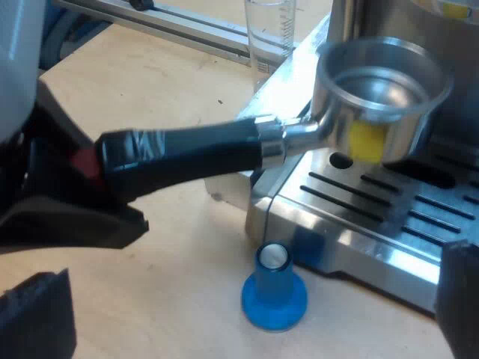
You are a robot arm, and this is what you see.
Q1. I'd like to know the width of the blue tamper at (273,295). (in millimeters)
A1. About 47 millimeters across.

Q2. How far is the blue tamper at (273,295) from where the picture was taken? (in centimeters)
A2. Looks like 32.0 centimeters.

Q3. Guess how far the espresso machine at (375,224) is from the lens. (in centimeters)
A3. Depth: 32.8 centimeters.

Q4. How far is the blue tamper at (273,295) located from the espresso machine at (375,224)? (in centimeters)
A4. Straight line: 8.9 centimeters.

